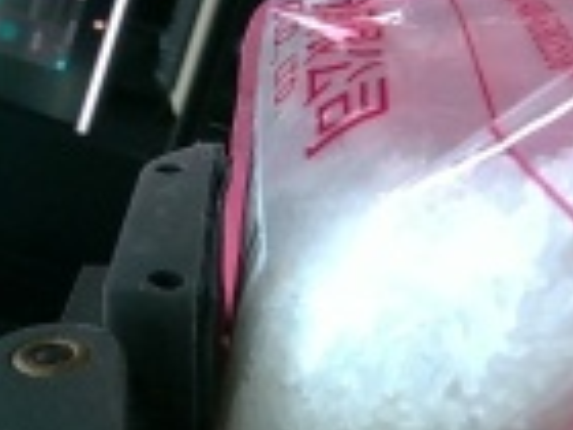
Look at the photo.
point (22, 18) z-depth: 1.65 meters
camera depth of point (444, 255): 0.07 meters
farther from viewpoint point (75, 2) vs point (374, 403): Point (75, 2)
